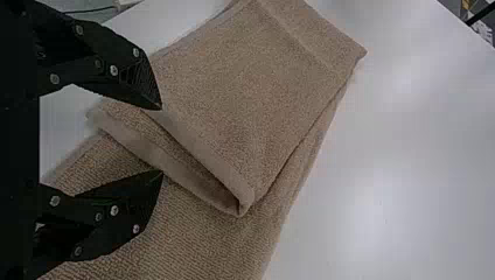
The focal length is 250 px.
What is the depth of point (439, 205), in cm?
31.7
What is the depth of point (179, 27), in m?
0.277
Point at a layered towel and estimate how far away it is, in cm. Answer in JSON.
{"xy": [253, 75], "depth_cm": 28.2}
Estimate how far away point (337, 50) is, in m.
0.359
